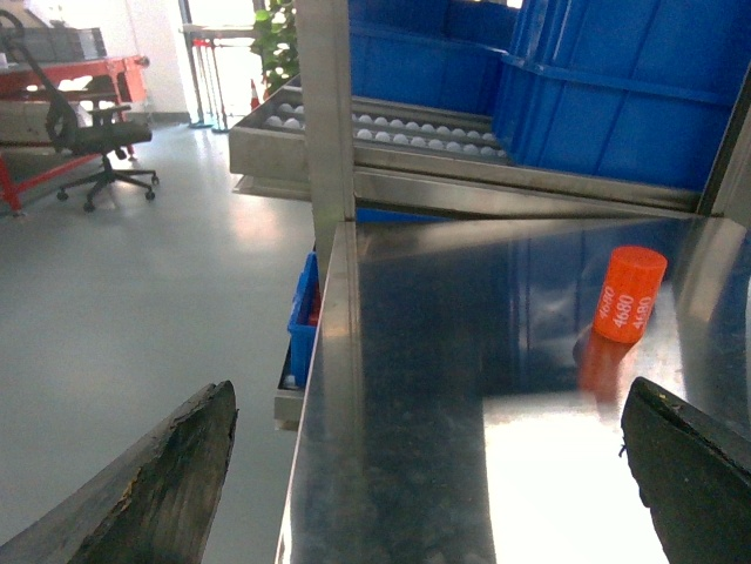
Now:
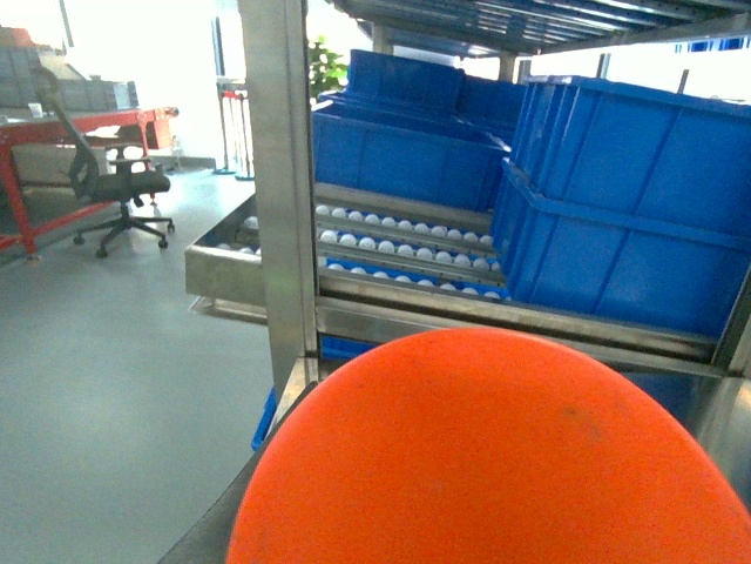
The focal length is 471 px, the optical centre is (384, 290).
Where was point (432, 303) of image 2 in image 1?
[454, 170]
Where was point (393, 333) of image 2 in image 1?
[423, 194]
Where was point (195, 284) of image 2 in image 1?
[239, 162]
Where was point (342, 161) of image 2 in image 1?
hidden
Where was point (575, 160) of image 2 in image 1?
[578, 28]
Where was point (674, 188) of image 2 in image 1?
[665, 51]
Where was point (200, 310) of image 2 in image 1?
[242, 190]
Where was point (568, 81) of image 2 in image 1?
out of view
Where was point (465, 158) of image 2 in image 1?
[463, 61]
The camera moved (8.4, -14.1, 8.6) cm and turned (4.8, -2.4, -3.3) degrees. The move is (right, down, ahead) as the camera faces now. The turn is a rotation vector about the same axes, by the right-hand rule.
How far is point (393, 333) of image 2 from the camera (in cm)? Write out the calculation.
Same point in image 1: (423, 194)
Lens distortion: small
With the camera's turn undone = (423, 194) rotated by (-4.8, 2.4, 3.3) degrees = (447, 237)
Disparity in y = 237 - 333 = -96 px
Pixels from centre = 237 - 290 = -53 px
Depth = (focal length × move down - pixels from centre × move ahead) / disparity = (471 × (-14.1) - (-53) × 8.6) / (-96) = (-6641.1 - (-455.8)) / (-96) = -6185.3 / (-96) = 64.4 cm
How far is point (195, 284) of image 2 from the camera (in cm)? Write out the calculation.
Same point in image 1: (239, 162)
Lens distortion: small
With the camera's turn undone = (239, 162) rotated by (-4.8, 2.4, 3.3) degrees = (269, 197)
Disparity in y = 197 - 284 = -87 px
Pixels from centre = 197 - 290 = -93 px
Depth = (focal length × move down - pixels from centre × move ahead) / disparity = (471 × (-14.1) - (-93) × 8.6) / (-87) = (-6641.1 - (-799.8)) / (-87) = -5841.3 / (-87) = 67.1 cm
